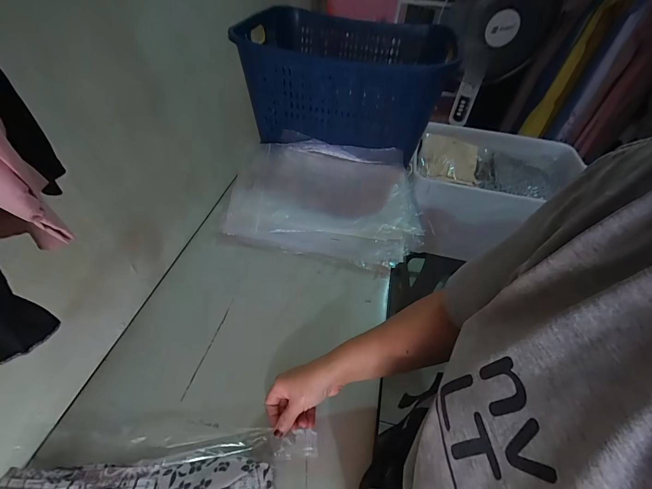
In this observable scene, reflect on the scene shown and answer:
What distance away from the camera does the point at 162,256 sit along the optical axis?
1.283 m

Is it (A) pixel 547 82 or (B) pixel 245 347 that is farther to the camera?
(A) pixel 547 82

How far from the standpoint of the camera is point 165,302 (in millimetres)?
578

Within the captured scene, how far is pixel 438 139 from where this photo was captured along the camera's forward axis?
3.557 feet

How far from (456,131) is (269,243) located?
805mm

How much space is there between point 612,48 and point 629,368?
7.567ft

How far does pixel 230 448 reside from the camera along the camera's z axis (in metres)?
0.419

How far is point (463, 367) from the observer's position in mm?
255

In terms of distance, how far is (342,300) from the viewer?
2.076 feet

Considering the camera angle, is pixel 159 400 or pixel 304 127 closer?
pixel 159 400

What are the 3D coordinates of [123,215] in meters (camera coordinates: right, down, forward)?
(-0.691, -0.099, 1.095)

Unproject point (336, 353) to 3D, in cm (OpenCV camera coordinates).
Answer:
(1.4, 14.8, 43.3)

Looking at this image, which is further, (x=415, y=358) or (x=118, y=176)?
(x=118, y=176)

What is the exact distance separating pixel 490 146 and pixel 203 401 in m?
1.131

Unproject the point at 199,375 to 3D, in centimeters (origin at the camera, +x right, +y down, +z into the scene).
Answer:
(-20.4, 21.0, 51.5)

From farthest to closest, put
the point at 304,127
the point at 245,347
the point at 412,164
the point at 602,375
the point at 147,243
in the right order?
the point at 147,243 > the point at 412,164 > the point at 304,127 > the point at 245,347 > the point at 602,375

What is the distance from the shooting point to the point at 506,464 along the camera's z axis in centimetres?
20.1

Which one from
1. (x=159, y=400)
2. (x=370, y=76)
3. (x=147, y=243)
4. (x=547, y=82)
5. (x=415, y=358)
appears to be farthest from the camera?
(x=547, y=82)

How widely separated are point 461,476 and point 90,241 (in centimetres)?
123.8

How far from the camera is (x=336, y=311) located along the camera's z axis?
0.623 meters

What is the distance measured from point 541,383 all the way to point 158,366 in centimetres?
52.3

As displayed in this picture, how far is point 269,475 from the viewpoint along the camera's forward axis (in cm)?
39.7

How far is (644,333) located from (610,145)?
92.35 inches
